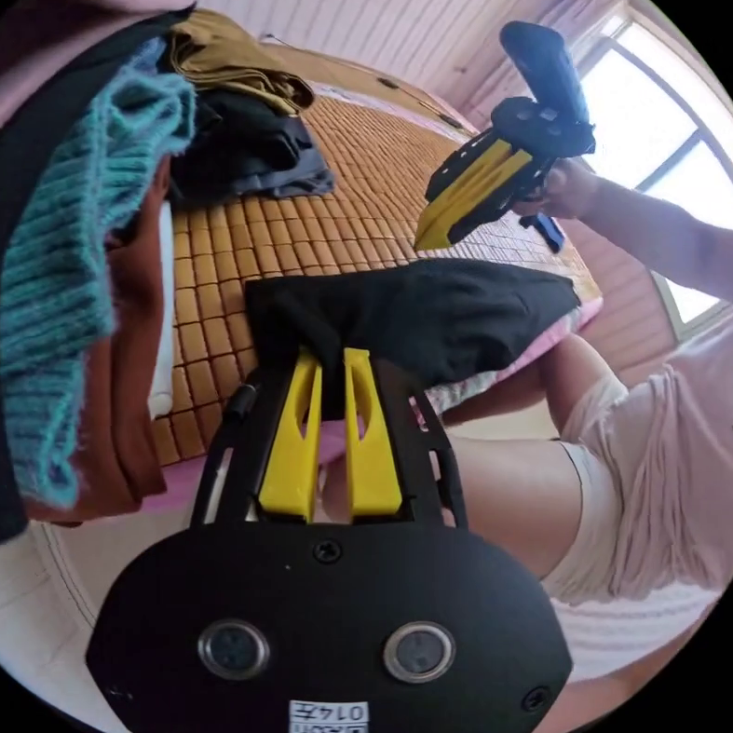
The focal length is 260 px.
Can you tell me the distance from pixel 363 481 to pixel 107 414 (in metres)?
0.107

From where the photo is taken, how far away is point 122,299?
9.1 centimetres

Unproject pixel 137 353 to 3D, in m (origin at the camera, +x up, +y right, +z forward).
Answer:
(0.004, -0.108, 0.094)

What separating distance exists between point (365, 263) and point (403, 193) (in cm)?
27.1

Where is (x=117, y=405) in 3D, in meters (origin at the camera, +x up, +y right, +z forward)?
(-0.020, -0.107, 0.081)

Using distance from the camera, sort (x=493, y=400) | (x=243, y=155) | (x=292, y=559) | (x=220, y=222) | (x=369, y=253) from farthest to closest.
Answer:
(x=493, y=400), (x=369, y=253), (x=220, y=222), (x=243, y=155), (x=292, y=559)

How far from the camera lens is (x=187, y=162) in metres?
0.175

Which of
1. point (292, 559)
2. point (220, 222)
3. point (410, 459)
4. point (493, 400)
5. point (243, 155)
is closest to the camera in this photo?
point (292, 559)

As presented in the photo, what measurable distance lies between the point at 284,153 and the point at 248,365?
0.255 meters

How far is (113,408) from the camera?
0.260 ft

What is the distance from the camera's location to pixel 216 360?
233 mm

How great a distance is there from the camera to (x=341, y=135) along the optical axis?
0.481 metres

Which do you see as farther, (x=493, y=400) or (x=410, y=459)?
(x=493, y=400)

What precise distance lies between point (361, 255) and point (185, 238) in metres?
0.245

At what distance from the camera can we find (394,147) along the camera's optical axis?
57.9cm

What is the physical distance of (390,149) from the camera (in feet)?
1.844

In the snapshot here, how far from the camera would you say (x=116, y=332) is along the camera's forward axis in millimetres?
89

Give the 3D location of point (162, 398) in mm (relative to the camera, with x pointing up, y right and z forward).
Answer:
(-26, -145, 152)

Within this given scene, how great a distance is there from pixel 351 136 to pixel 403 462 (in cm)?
74.2

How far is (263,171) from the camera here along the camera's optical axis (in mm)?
250

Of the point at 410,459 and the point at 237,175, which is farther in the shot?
the point at 237,175

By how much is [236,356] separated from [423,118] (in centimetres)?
138.3

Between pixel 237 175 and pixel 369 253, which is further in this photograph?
pixel 369 253
